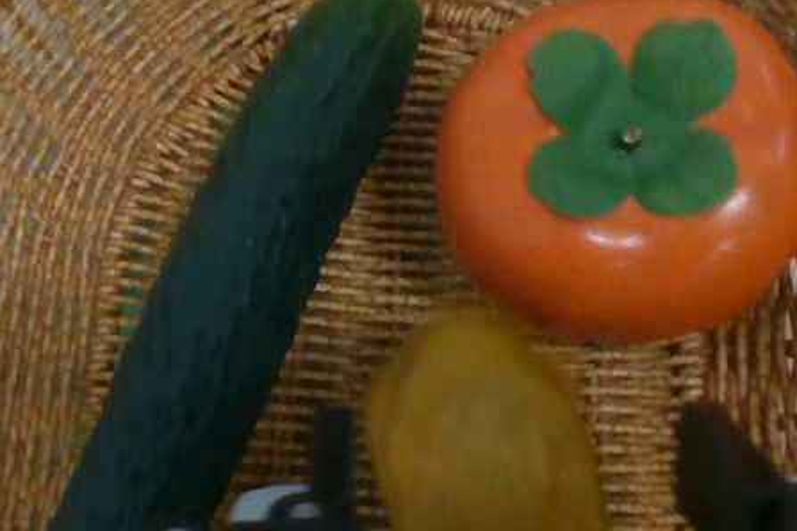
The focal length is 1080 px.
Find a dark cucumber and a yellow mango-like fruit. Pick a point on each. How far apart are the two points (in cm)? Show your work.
Dark cucumber: at (202, 360), depth ≈ 26.4 cm
Yellow mango-like fruit: at (482, 455), depth ≈ 25.8 cm
Difference across the image ≈ 7.1 cm
Depth difference = 26.4 - 25.8 = 0.6 cm
Total distance = √(difference across the image² + depth difference²) = √(7.1² + 0.6²) = 7.1 cm
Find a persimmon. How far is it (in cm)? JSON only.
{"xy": [630, 157], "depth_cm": 24.5}
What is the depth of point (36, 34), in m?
0.324
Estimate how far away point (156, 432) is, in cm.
25.7
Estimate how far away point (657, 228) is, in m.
0.241
